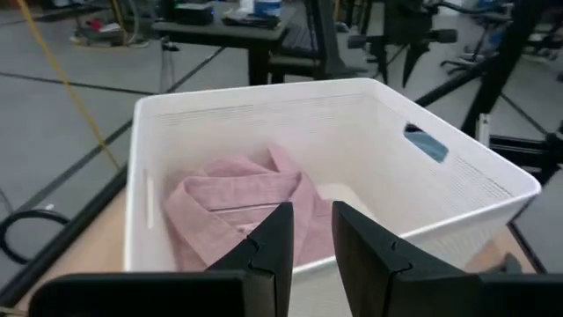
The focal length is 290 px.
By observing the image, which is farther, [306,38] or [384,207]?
[306,38]

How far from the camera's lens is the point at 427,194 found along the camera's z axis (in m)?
0.40

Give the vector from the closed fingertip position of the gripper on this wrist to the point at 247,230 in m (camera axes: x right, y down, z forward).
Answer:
(-0.056, 0.069, 0.255)

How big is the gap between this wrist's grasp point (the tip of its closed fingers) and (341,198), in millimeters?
441

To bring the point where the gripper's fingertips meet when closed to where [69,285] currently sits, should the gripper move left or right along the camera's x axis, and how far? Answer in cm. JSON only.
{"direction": "left", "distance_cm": 3.7}

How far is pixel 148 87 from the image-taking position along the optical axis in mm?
3036

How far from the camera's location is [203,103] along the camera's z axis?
1.301 feet

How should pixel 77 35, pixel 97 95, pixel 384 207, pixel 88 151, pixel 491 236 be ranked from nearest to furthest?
pixel 491 236, pixel 384 207, pixel 88 151, pixel 97 95, pixel 77 35

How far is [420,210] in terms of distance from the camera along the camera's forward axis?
1.362 ft

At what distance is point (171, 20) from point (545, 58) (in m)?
6.06

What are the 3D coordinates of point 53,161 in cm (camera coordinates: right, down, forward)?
(-160.9, 0.0, 196.8)

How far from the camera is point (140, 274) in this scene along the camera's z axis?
3.6 centimetres

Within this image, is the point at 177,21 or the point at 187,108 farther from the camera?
the point at 177,21

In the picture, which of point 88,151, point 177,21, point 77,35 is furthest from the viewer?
point 77,35

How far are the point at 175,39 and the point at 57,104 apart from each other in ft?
7.66

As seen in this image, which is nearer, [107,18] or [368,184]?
[368,184]

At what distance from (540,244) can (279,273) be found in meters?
2.23

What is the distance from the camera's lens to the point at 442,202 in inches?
14.87

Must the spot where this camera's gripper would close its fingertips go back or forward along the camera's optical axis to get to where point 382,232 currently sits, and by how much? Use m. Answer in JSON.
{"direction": "back", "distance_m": 0.032}

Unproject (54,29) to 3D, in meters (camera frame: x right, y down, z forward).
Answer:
(-3.736, -2.147, 4.589)

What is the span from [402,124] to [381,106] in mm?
53

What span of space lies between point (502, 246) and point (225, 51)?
4.12 m

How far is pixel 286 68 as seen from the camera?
1.03 metres

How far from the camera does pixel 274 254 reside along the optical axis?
66 mm

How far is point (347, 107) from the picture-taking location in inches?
19.23

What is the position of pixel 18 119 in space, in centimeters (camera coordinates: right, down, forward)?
(-224.0, -35.7, 238.6)

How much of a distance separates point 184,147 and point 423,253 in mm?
394
